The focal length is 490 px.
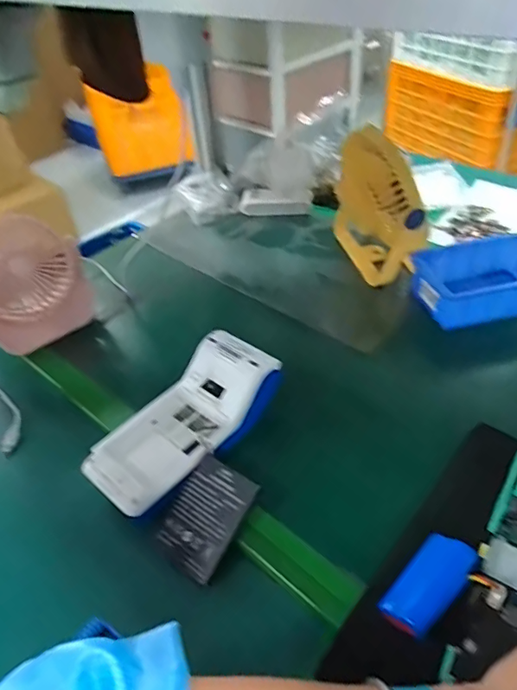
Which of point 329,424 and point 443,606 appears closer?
point 443,606

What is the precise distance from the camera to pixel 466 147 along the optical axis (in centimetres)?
197.1

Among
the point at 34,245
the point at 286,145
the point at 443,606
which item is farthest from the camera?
the point at 286,145

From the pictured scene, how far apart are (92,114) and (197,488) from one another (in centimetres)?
258.9

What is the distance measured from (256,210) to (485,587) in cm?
61.7

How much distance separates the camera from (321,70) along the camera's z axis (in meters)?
0.819

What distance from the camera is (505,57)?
1.633 metres

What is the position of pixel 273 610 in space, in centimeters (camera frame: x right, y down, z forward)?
(1.1, 20.1, 37.3)

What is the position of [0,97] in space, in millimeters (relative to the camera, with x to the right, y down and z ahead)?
(-286, -275, 545)

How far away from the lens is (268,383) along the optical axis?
457 millimetres

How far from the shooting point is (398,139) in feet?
7.141

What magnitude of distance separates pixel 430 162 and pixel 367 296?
42.5cm

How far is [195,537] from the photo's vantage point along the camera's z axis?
1.284ft

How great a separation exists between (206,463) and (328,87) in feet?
2.343

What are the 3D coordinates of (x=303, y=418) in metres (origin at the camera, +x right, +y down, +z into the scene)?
(0.053, 0.087, 0.588)

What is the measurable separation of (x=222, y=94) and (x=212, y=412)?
628mm

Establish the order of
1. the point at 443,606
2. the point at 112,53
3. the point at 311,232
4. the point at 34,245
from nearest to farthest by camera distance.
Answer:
the point at 443,606
the point at 34,245
the point at 112,53
the point at 311,232

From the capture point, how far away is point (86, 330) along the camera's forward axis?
593 millimetres

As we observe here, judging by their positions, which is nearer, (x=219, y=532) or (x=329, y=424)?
(x=219, y=532)

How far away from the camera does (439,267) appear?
1.964 ft

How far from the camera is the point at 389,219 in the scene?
0.581 m

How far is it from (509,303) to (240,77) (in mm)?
601

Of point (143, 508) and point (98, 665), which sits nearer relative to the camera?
point (98, 665)
